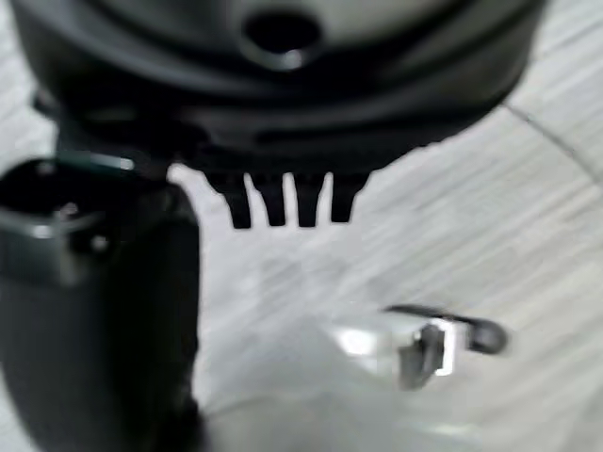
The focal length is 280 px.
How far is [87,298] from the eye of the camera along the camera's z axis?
52 mm

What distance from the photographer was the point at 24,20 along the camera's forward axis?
41 millimetres

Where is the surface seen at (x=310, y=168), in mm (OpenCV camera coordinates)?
(3, -18, 73)

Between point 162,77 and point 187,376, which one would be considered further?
point 187,376

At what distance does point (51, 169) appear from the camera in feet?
0.178

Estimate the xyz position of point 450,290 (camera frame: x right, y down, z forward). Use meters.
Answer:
(0.283, 0.102, 0.535)

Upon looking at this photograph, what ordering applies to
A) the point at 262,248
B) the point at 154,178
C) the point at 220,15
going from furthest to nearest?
the point at 262,248 > the point at 154,178 > the point at 220,15

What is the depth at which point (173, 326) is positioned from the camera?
71 mm

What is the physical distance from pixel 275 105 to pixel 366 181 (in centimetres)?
6.1

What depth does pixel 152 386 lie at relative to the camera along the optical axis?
0.232ft

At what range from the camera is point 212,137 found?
0.183 feet

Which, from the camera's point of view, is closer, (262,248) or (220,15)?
(220,15)

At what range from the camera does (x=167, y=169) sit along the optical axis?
0.205 feet

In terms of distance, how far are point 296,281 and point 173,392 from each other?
1.614 feet

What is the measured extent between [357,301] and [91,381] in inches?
20.39

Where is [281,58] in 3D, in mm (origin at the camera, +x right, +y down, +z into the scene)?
(-3, -27, 44)

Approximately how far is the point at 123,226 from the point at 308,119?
40 millimetres

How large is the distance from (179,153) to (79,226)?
0.023 metres

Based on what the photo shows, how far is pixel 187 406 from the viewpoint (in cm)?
8.9

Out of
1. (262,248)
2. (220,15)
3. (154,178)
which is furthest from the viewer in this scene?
(262,248)

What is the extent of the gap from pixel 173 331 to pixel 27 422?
3.2 cm

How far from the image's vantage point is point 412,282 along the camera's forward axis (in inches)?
21.52
